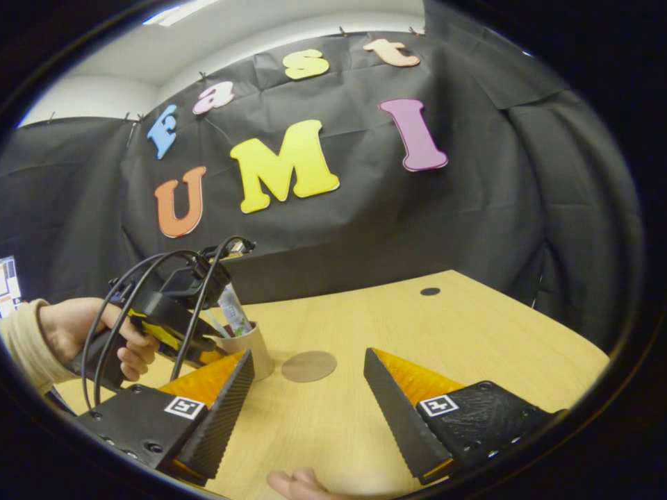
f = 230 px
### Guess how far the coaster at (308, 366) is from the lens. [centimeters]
I'd estimate 32.2 centimeters.

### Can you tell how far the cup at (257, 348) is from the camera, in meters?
The depth is 0.296 meters.

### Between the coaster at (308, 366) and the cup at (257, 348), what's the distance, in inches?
Close to 3.7 inches.

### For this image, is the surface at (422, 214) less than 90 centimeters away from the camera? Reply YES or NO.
YES

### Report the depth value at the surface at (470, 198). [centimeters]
Approximately 58.2 centimeters.

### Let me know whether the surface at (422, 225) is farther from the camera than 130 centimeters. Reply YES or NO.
NO

